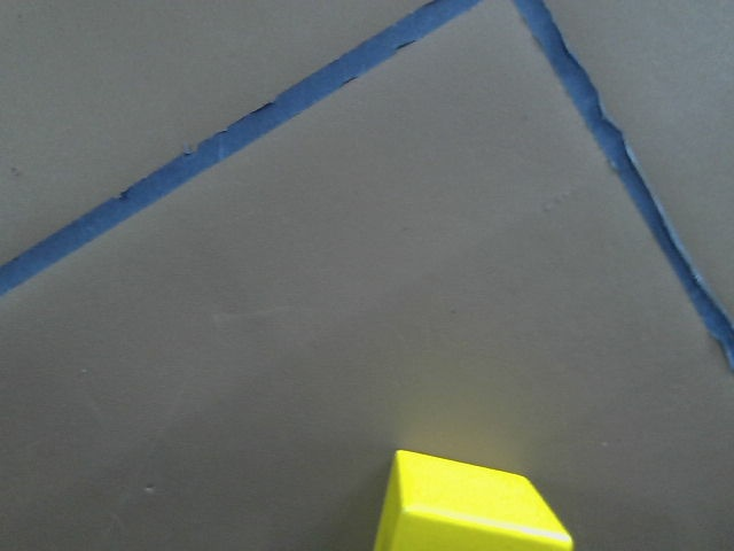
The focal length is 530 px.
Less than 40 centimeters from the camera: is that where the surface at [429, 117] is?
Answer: yep
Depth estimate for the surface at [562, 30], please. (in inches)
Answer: 7.6
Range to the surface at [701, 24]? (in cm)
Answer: 19.3
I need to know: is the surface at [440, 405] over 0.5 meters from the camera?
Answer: nope
